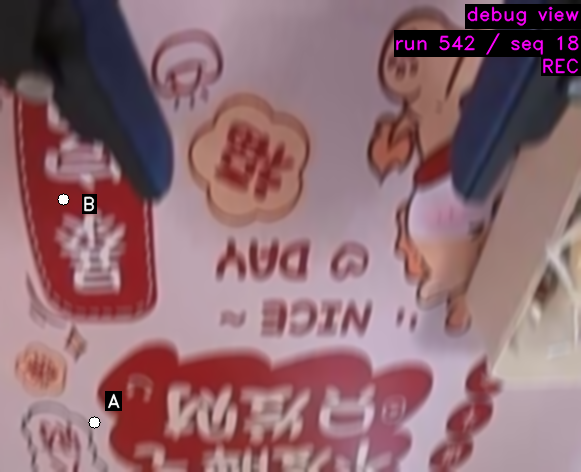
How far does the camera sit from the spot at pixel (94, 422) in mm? 465 millimeters
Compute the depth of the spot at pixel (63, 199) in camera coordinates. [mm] 348 millimeters
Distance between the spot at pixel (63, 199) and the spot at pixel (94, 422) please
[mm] 238 millimeters
